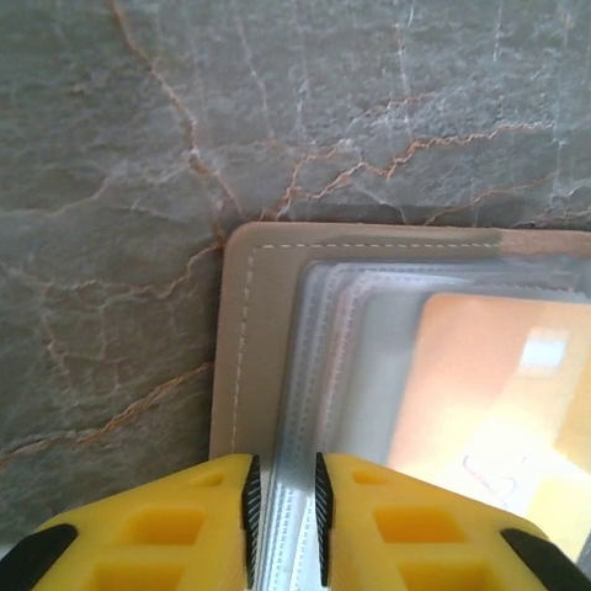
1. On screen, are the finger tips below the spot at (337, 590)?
no
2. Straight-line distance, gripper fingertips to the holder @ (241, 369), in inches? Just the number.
1.0
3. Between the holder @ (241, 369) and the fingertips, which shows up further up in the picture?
the holder @ (241, 369)
